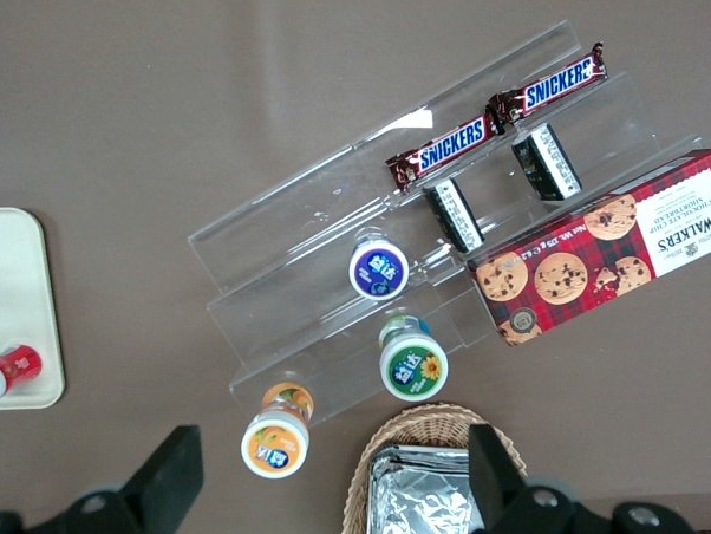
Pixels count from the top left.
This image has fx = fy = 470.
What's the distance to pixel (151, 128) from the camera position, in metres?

Roughly 0.549 m from the viewpoint.

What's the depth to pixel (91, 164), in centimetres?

Depth: 55.6 cm.

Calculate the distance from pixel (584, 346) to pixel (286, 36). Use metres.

~0.516 m

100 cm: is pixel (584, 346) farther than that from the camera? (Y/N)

N

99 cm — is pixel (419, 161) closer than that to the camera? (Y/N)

Y

